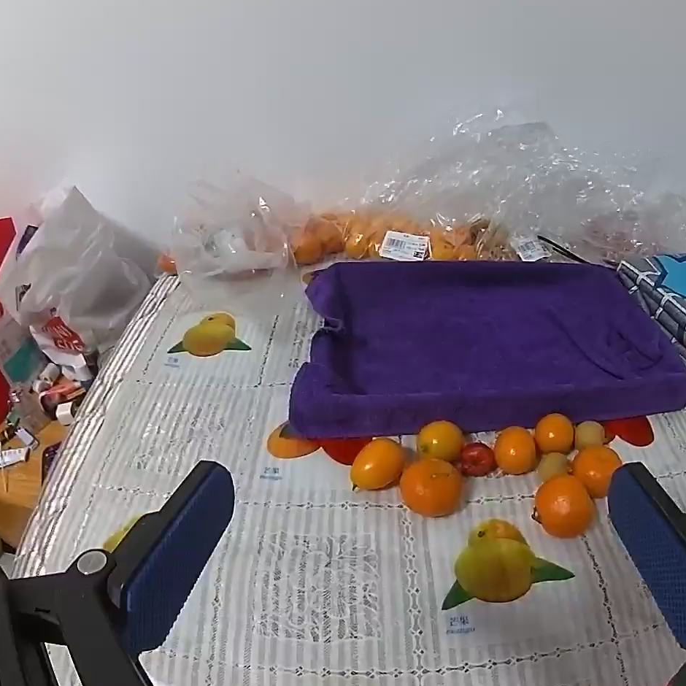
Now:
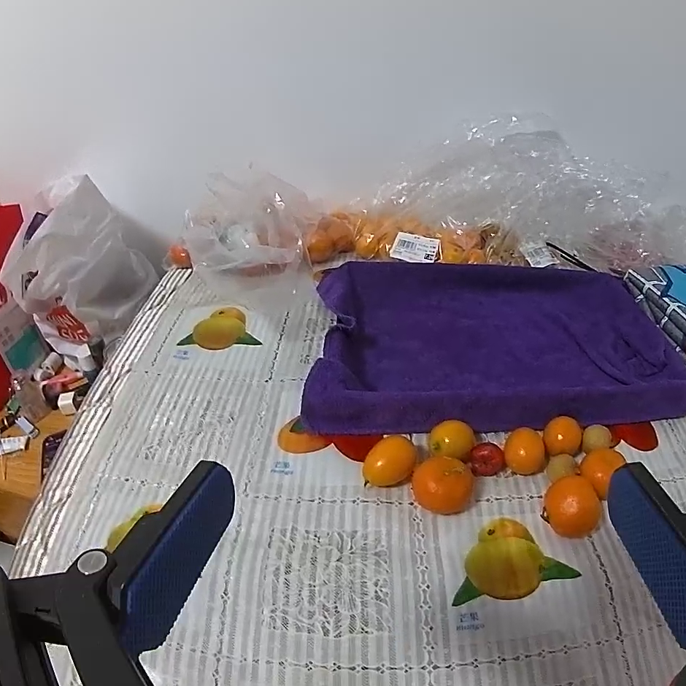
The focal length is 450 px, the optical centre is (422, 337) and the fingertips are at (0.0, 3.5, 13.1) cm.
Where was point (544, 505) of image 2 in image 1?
[535, 505]
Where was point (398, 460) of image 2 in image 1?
[387, 462]
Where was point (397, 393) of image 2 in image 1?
[385, 395]
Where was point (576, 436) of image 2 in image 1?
[569, 433]
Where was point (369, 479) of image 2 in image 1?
[358, 482]
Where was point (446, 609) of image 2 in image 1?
[435, 613]
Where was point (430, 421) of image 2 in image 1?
[418, 422]
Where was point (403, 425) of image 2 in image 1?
[391, 427]
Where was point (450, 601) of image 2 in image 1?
[440, 605]
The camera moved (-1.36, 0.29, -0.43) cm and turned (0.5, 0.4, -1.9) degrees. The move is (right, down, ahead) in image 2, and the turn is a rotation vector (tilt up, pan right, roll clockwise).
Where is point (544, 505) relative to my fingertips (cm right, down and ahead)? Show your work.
Match in image 1: (535, 505)
Lens distortion: too large to triangulate
Depth by eye ≈ 28.1 cm
Right of the camera ≈ 8.3 cm
Down from the camera ≈ 11.3 cm
Offset = (right, down, depth) - fingertips = (8.3, 11.3, 28.1) - (0.0, 3.5, 13.1) = (8.3, 7.8, 15.0) cm
Between the fingers? no
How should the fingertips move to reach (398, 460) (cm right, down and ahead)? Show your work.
Match in image 1: (387, 462)
Lens distortion: too large to triangulate
Depth by eye ≈ 30.2 cm
Right of the camera = (x - centre x) · depth / focal length = (398 - 422) · 30.2 / 450 = -1.6 cm
Down from the camera = (y - centre y) · depth / focal length = (460 - 337) · 30.2 / 450 = 8.3 cm
Offset = (right, down, depth) - fingertips = (-1.6, 8.3, 30.2) - (0.0, 3.5, 13.1) = (-1.6, 4.8, 17.1) cm
Between the fingers? no
